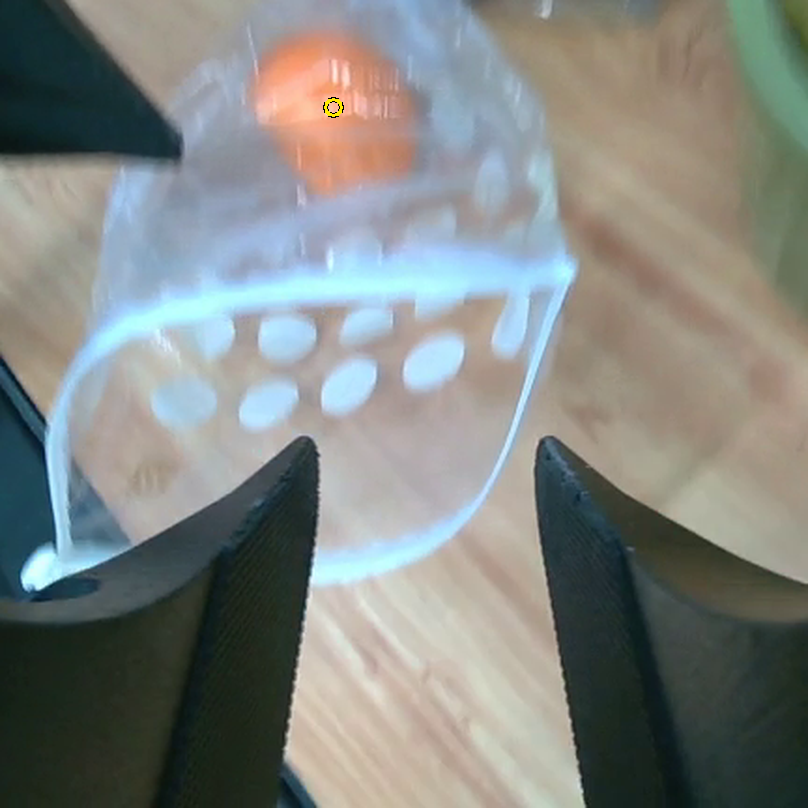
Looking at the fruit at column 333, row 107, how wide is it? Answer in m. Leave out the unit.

0.063

